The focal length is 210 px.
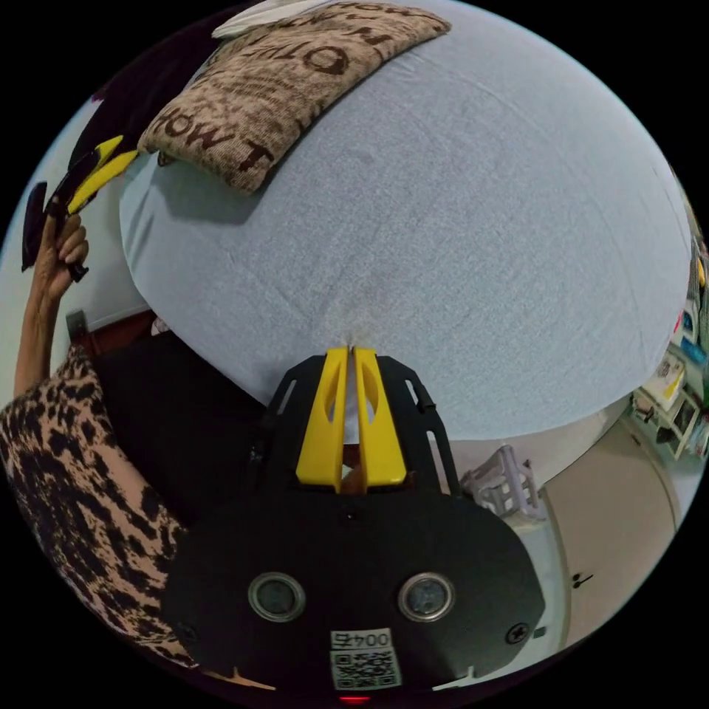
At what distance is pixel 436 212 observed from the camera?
12.0 cm

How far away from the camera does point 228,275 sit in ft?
0.582

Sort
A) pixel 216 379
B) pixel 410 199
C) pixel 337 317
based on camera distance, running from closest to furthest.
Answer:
1. pixel 410 199
2. pixel 337 317
3. pixel 216 379

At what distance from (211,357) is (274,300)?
140 millimetres

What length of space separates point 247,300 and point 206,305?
0.068 m

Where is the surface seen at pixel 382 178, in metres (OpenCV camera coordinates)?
(0.020, -0.132, 0.117)

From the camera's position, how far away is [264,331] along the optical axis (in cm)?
19.6

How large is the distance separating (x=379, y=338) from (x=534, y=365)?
0.487 feet

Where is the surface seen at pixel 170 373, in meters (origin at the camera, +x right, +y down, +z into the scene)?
(-0.237, 0.019, 0.202)

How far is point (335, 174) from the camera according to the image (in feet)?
0.399

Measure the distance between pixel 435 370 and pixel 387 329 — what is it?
55 millimetres

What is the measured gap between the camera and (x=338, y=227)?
14.0 cm

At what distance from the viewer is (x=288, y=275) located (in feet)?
0.544

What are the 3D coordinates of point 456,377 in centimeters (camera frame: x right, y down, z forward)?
(9.0, 1.6, 17.0)

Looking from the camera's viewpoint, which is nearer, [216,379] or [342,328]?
[342,328]

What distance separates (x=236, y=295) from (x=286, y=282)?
6.2 centimetres

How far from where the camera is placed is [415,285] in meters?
0.147

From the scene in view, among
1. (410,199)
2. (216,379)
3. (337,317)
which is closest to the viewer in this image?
(410,199)

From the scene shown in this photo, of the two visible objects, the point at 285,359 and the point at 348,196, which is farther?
the point at 285,359

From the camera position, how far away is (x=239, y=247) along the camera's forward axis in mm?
163

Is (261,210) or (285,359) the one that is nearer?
(261,210)

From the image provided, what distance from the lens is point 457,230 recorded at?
0.402 ft

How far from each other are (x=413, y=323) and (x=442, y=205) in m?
0.094
